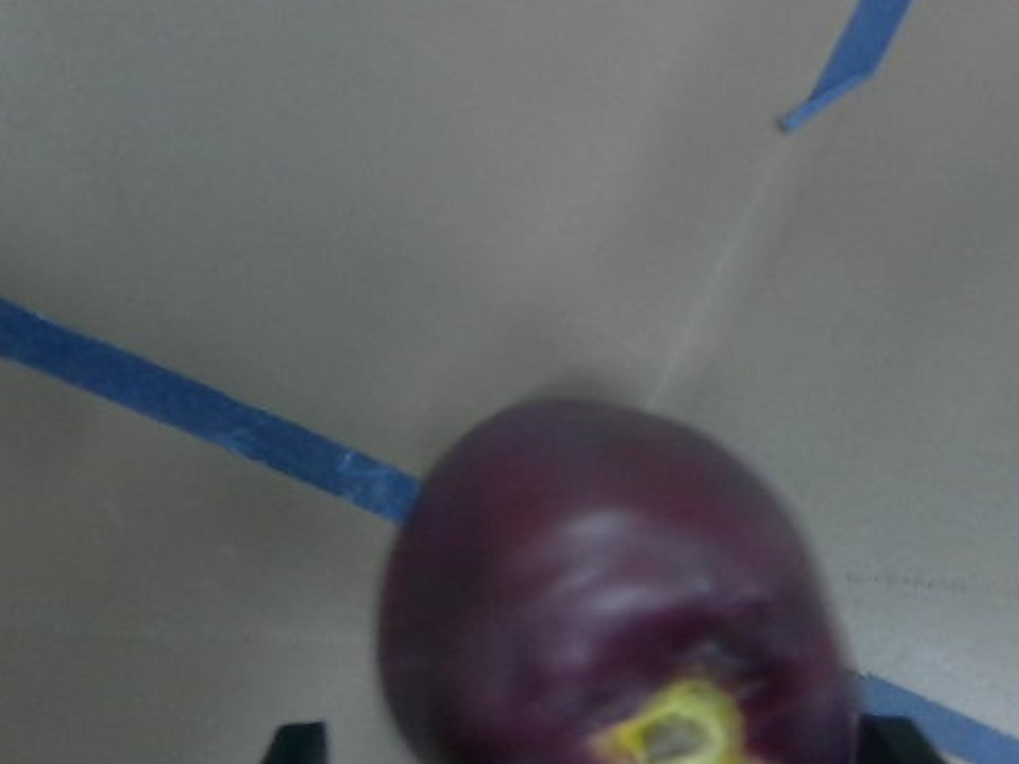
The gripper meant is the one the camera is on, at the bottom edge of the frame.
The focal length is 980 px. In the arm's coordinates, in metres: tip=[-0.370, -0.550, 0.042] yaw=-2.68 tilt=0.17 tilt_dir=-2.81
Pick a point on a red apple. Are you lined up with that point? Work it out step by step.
Red apple: at (613, 659)
Spot straight below the gripper: (588, 749)
Offset right in the image ≈ -0.002 m
Offset up in the image ≈ 0.025 m
Image right, in the arm's axes = (cos(yaw), sin(yaw)) = (cos(-2.68), sin(-2.68)) = (-0.895, -0.445)
Image up, in the arm's axes = (-sin(yaw), cos(yaw)) = (0.445, -0.895)
Move = offset right × image right + offset up × image up = -0.002 × (-0.895, -0.445) + 0.025 × (0.445, -0.895) = (0.013, -0.021) m
Target = tip + move = (-0.370, -0.550) + (0.013, -0.021) = (-0.357, -0.571) m
Length of the move = √(0.013² + (-0.021)²) = 0.025 m
Lined up (within 0.02 m)? 0.025 ≥ 0.02, so no
